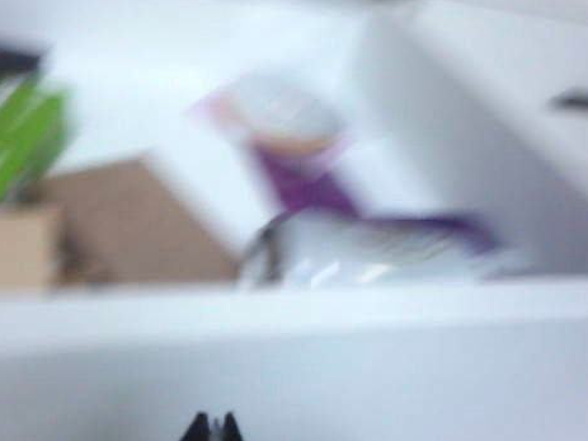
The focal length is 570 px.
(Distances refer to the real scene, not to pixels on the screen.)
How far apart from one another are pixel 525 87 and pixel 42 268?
1.947 feet

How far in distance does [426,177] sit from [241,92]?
0.196 meters

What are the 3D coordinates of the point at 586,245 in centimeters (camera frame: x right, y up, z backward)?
(18.2, -1.6, -37.1)

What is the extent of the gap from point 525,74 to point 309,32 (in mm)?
271

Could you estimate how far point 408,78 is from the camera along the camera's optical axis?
1.792 ft

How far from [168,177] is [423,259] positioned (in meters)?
0.167

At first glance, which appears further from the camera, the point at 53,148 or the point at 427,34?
the point at 427,34

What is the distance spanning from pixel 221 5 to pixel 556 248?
33.3 cm

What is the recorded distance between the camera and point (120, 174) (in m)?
0.357

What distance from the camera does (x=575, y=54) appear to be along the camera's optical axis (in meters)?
0.660

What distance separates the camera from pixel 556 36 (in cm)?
63.5

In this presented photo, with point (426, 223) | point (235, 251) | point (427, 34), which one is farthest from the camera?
point (427, 34)

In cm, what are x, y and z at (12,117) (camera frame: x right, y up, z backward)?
(-17.2, 6.3, -34.5)

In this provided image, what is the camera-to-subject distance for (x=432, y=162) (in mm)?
511

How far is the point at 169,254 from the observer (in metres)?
0.314

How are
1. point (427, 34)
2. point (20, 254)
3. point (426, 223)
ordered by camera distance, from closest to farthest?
point (20, 254), point (426, 223), point (427, 34)

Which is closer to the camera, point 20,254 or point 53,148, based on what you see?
point 20,254

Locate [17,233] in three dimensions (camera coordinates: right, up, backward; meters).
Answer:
(-0.122, -0.006, -0.250)

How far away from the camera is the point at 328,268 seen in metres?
0.296

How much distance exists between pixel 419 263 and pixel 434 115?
0.232m

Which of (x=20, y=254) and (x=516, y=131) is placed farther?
(x=516, y=131)

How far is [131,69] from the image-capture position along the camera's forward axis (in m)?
0.514

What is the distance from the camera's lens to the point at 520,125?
1.382 feet
